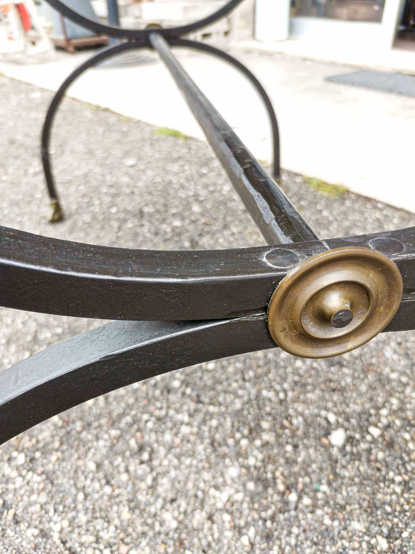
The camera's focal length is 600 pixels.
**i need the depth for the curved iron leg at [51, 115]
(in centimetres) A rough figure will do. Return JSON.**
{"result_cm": 139}

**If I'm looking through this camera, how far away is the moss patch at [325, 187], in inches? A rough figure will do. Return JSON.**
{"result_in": 63}

